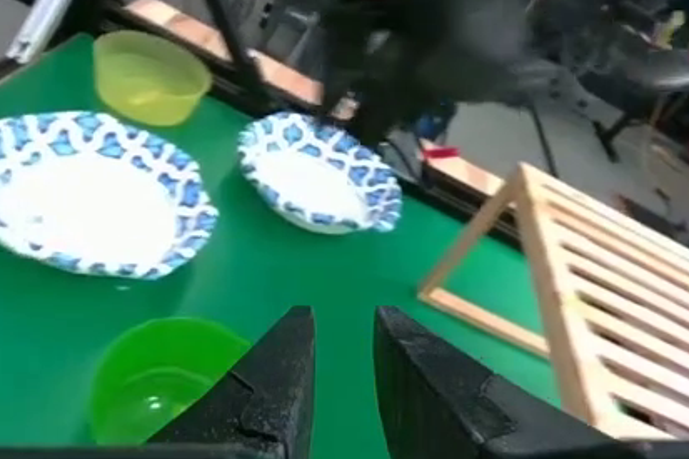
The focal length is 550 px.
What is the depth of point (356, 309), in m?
0.504
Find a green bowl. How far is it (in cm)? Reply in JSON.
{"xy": [170, 356], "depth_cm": 36.2}
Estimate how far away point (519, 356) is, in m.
0.562
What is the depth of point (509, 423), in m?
0.063
